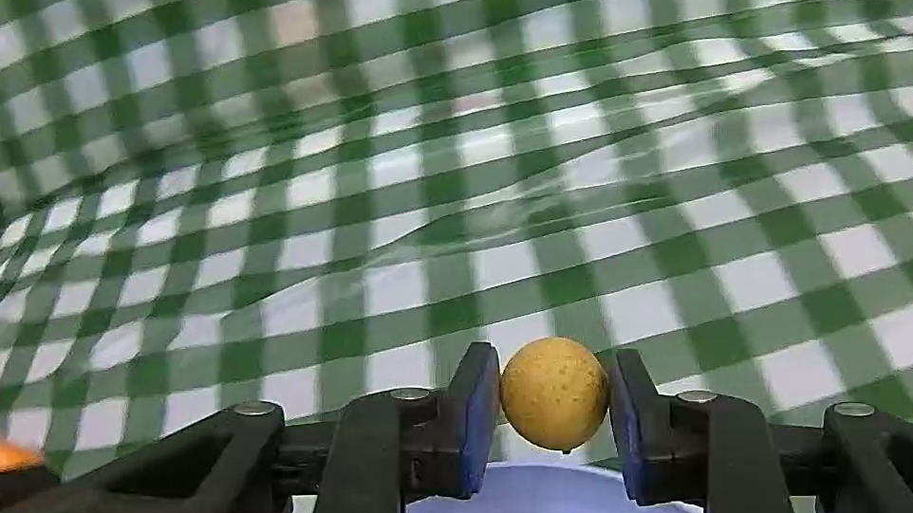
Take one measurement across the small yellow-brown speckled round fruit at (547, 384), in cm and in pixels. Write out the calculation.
Physical size ≈ 2.2 cm
Opposite edges: (515, 353), (594, 431)
Size in the image = sqrt((594 - 515)^2 + (431 - 353)^2) = 111 px
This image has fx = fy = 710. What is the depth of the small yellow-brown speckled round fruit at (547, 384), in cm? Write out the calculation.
Depth = focal length * physical size / size in the image = 710 * 2.2 / 111 = 14.1 cm
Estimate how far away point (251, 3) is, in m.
0.481
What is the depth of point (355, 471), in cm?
7.5
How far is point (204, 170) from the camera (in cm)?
51.4
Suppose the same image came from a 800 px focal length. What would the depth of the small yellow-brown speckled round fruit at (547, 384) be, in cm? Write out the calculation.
Depth = focal length * physical size / size in the image = 800 * 2.2 / 111 = 15.9 cm
